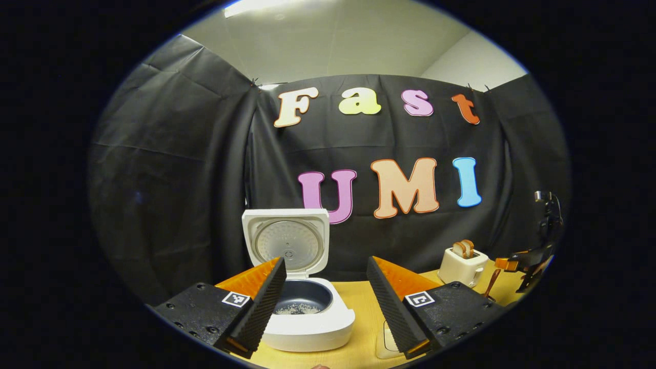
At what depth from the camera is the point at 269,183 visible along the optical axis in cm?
84.4

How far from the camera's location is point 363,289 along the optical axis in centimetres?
57.5

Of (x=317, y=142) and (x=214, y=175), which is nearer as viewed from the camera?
(x=214, y=175)

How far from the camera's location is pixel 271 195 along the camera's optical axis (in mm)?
843

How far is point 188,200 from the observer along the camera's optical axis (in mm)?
438

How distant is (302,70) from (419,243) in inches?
55.57

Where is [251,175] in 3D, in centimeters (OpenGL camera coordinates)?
(-40.9, 6.8, -81.8)

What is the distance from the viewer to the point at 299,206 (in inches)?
32.26

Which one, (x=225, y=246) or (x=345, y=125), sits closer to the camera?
(x=225, y=246)

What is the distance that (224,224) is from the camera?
25.17 inches

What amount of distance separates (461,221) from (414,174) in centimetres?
39.7

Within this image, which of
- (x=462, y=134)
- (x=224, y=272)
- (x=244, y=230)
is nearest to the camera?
(x=244, y=230)

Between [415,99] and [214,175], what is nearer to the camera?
[214,175]

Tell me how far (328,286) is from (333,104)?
940 mm

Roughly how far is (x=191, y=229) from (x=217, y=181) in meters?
0.285

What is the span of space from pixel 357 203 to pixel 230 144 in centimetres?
72.8

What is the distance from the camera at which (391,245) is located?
0.700 m

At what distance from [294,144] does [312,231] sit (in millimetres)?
597

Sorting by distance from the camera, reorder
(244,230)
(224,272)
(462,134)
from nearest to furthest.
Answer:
(244,230) < (224,272) < (462,134)

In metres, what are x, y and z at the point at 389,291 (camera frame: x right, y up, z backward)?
(0.039, -0.075, -0.078)

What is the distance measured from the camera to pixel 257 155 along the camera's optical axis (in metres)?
0.828

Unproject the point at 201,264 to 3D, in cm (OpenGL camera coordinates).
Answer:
(-49.3, -34.5, -42.9)

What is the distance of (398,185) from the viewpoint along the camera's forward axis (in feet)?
2.256
